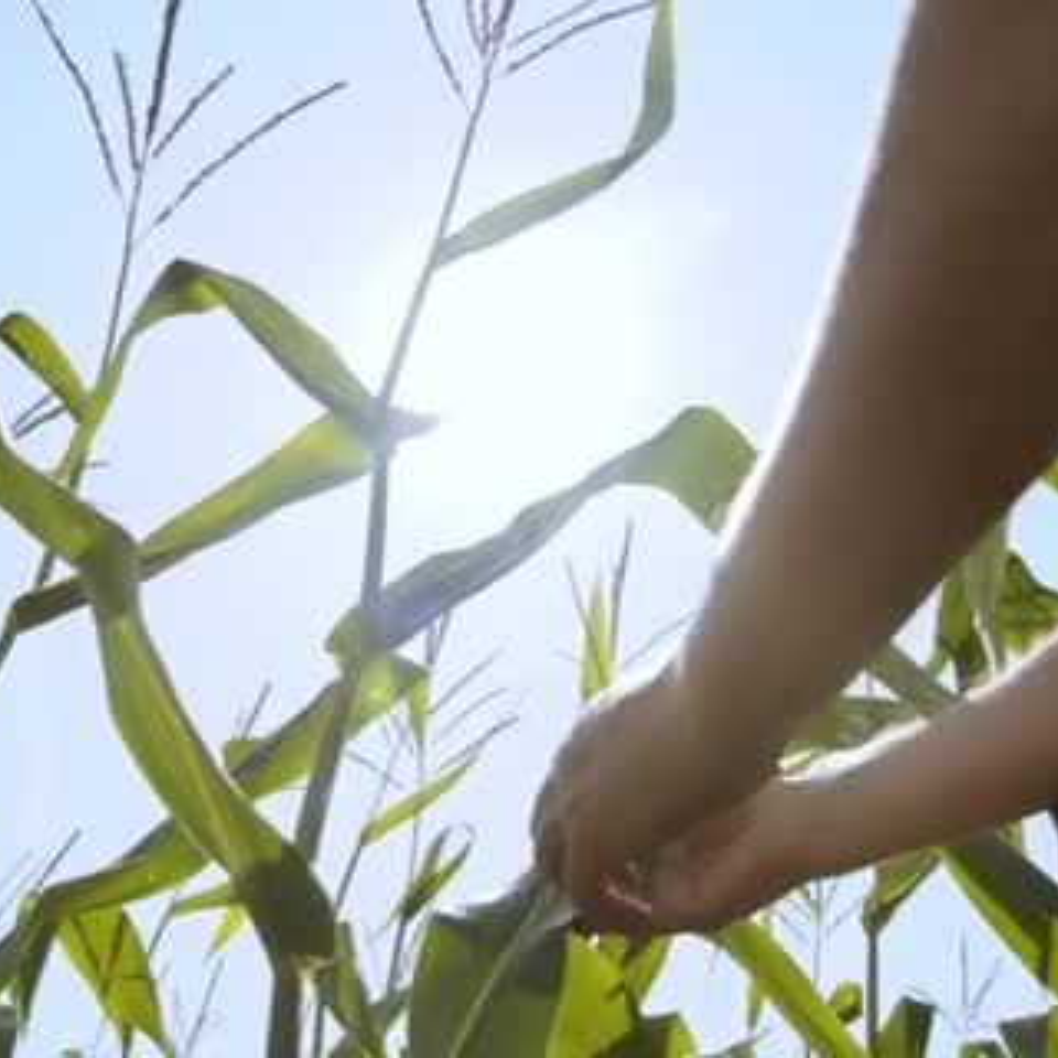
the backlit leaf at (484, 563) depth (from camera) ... 119 cm.
